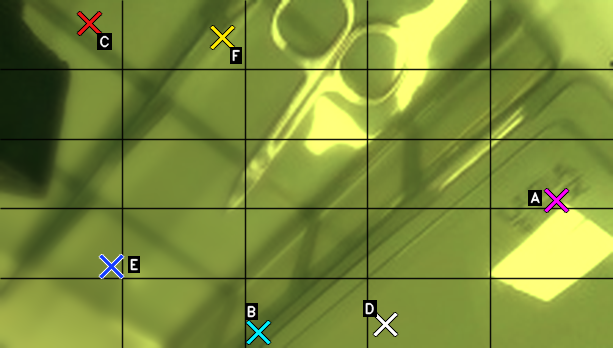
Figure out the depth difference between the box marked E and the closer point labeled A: Roughly 4.8 cm
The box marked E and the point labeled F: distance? Roughly 10.2 cm
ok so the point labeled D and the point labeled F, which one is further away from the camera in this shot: The point labeled D
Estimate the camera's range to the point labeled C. Roughly 19.0 cm
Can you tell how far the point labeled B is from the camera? Roughly 20.5 cm
